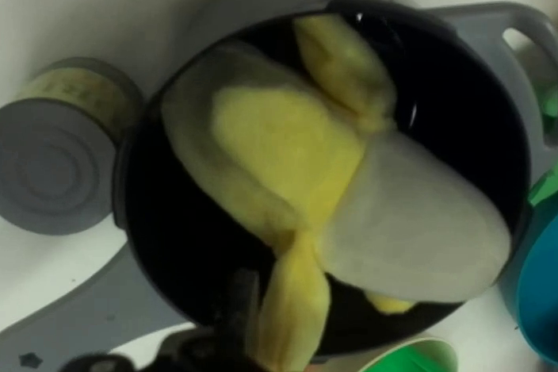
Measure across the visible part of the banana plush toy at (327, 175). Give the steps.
Physical span: about 8.7 cm
Opposite edges: (279, 64), (387, 311)
Span in the image = sqrt((387 - 279)^2 + (311 - 64)^2) = 270 px
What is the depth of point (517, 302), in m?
0.260
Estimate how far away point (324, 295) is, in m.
0.185
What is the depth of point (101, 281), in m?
0.182
